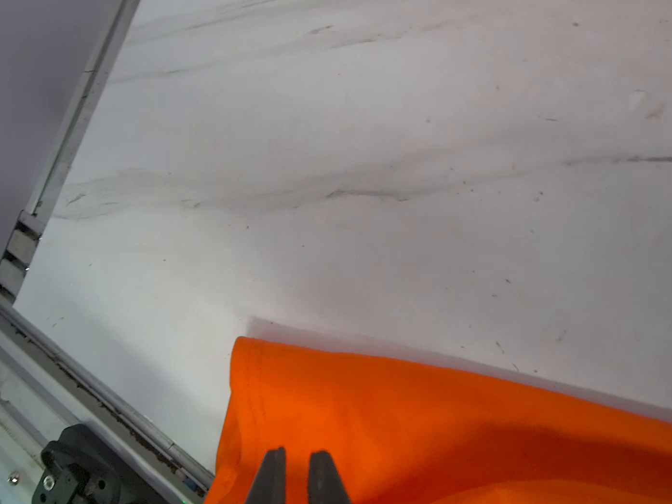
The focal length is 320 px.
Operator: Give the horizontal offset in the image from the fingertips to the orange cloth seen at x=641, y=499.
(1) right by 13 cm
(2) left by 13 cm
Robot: (1)
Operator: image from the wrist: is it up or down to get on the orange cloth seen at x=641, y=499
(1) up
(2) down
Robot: (2)
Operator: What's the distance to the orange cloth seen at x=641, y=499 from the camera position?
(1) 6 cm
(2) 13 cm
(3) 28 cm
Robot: (2)
